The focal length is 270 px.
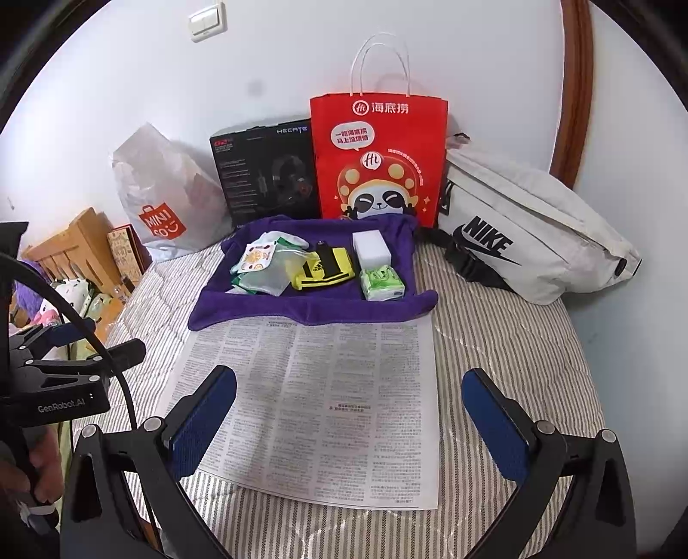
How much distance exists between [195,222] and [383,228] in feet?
1.281

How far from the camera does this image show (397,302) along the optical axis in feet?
1.165

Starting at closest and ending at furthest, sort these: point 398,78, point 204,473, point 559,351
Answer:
point 204,473 → point 559,351 → point 398,78

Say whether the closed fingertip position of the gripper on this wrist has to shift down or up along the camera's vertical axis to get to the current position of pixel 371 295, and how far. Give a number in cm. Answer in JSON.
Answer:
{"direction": "up", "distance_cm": 3.3}

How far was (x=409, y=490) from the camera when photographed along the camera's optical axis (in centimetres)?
21.6

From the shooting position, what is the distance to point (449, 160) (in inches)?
15.56

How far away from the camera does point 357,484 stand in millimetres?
226

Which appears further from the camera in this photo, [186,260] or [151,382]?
[186,260]

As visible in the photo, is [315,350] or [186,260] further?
[186,260]

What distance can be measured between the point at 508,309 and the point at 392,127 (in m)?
0.358

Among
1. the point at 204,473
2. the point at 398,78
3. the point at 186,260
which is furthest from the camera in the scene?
the point at 186,260

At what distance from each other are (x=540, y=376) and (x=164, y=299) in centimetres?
66.8

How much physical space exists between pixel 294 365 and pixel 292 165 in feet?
1.157

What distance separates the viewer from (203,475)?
0.229m

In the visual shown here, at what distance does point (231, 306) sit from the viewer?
38.9 cm

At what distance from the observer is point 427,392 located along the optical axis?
0.297 m

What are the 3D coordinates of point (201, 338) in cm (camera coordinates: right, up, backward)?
(-23.5, -7.3, -37.3)

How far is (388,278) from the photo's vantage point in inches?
14.40

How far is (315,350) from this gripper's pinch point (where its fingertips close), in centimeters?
23.0

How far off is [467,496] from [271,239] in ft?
1.614

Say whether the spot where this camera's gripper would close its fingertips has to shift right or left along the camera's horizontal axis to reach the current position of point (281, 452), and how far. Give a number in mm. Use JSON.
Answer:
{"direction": "left", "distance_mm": 77}

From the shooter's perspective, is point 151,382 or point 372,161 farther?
point 372,161

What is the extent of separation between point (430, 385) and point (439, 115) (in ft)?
1.343

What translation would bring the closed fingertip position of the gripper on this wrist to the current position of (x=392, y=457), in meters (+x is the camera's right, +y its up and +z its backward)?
(0.047, -0.142, -0.117)

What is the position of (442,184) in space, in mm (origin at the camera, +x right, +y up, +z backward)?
(173, 201, -442)

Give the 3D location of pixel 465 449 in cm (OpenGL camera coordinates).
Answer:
(13.3, -17.9, -24.4)

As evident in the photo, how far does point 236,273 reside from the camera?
17.82 inches
